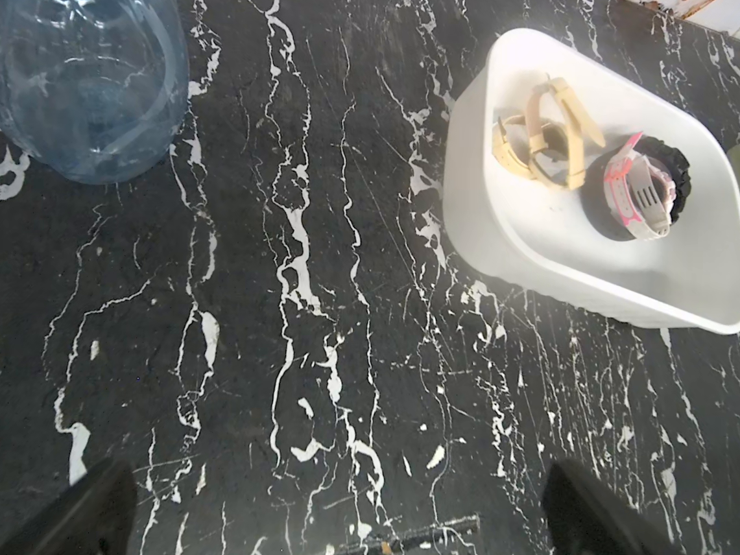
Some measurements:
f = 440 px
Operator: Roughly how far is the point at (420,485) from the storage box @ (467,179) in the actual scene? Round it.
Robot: 17 cm
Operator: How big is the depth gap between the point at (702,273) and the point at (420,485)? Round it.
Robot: 10 cm
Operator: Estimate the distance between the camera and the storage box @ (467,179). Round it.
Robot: 27 cm
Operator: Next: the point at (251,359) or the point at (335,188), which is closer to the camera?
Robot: The point at (251,359)
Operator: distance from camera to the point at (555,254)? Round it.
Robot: 34 cm
